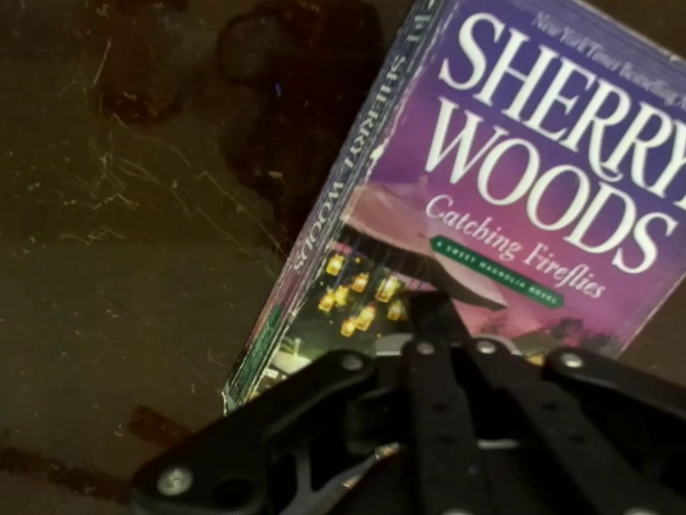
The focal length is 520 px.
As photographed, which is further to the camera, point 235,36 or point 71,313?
point 71,313

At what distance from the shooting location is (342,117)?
0.572 feet

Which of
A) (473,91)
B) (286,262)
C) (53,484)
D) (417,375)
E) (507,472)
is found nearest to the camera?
(507,472)

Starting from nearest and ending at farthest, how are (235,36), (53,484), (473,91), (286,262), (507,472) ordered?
(507,472), (473,91), (235,36), (286,262), (53,484)

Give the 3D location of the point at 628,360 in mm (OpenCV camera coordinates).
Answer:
(111, 40, 205)

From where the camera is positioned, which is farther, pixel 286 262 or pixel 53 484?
pixel 53 484

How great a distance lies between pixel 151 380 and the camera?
20.6cm

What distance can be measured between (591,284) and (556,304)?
12 mm

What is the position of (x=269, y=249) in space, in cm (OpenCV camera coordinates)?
(-2.6, -0.3, 18.9)

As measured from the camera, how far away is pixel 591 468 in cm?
7.9

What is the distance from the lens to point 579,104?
0.479 feet

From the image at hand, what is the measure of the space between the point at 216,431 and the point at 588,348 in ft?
0.42

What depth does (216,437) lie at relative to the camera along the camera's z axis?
0.10 metres

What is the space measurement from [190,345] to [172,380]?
17 mm

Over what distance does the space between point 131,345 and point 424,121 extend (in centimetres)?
13.7

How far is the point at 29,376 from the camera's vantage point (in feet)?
0.67

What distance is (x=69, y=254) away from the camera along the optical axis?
0.19m

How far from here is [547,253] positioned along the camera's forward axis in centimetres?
16.0

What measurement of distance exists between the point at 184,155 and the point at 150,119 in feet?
0.05

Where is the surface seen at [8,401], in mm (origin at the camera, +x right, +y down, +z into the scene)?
(-135, 58, 209)

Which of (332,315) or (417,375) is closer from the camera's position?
(417,375)

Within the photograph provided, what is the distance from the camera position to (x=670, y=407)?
0.341ft
